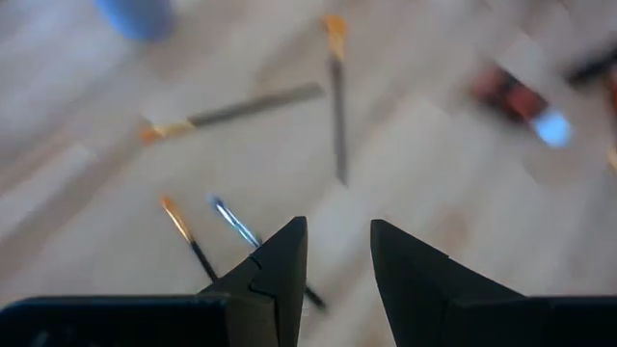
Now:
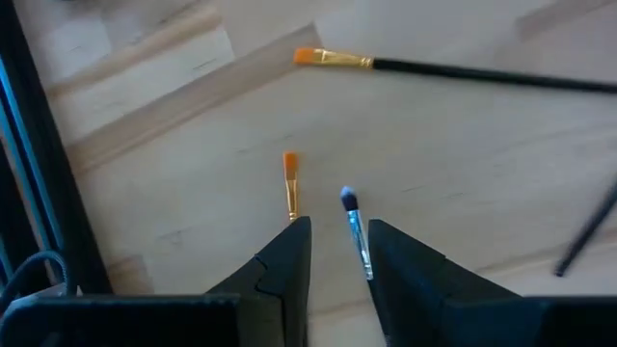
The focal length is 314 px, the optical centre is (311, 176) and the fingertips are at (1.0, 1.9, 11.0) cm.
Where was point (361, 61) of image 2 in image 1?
[186, 125]
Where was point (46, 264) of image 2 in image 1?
out of view
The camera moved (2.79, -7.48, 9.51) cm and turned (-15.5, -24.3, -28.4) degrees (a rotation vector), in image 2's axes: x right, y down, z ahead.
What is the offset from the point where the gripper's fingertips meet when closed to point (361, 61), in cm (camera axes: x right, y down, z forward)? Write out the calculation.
Match in image 1: (186, 125)
Lens distortion: small
Without the rotation = (186, 125) rotated by (15.5, 24.3, 28.4) degrees = (378, 15)
Parallax in y = 15 - 61 = -46 px
Pixels from centre = 15 - 176 = -161 px
Depth = (focal length × move down - pixels from centre × move ahead) / parallax = (314 × (-7.48) - (-161) × 9.51) / (-46) = (-2348.72 - (-1531.11)) / (-46) = -817.61 / (-46) = 17.8 cm
Right of the camera = (x - centre x) × depth / focal length = (361 - 311) × 17.8 / 314 = 2.8 cm
Down from the camera = (y - centre y) × depth / focal length = (61 - 176) × 17.8 / 314 = -6.5 cm
Offset = (right, down, depth) - fingertips = (2.8, -6.5, 17.8) - (1.0, 1.9, 11.0) = (1.8, -8.4, 6.8) cm
Is that point where the fingertips would close? no
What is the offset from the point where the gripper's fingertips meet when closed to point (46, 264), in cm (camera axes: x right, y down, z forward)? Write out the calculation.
Match in image 1: out of view, so can't triangulate
Depth ≈ 20.9 cm
Right of the camera ≈ -17.9 cm
Down from the camera ≈ 6.0 cm
Offset = (right, down, depth) - fingertips = (-17.9, 6.0, 20.9) - (1.0, 1.9, 11.0) = (-18.9, 4.1, 9.9) cm
Is that point where the fingertips would close? no
